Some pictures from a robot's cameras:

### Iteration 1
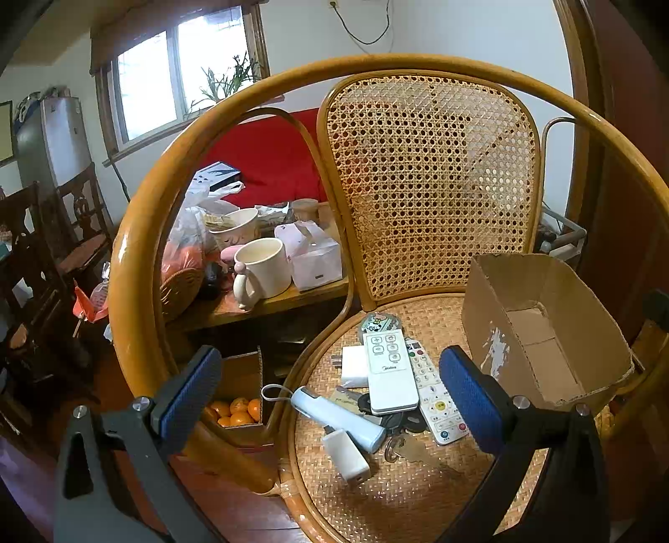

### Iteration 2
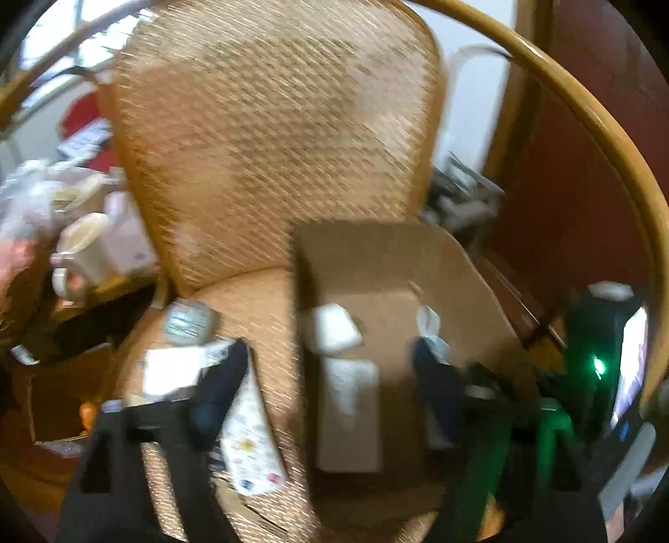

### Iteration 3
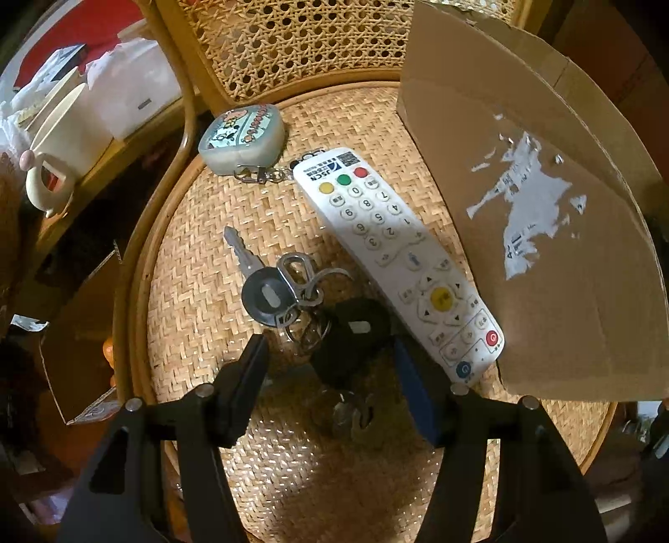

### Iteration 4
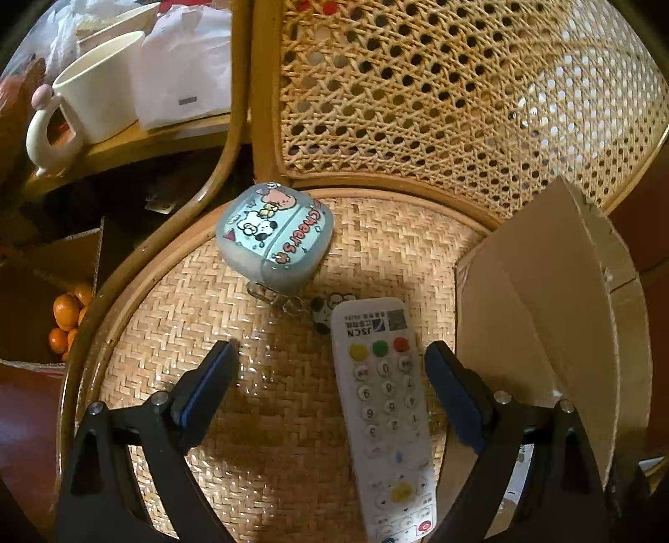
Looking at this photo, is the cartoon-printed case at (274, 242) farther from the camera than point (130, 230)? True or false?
false
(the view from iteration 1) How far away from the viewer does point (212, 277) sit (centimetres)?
53.1
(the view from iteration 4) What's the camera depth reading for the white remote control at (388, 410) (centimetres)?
10.8
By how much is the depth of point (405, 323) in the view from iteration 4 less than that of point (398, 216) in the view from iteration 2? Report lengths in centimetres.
18.5
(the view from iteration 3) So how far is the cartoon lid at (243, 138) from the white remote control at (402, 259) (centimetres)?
12.3
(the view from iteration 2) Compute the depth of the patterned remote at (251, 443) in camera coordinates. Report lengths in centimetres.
17.5
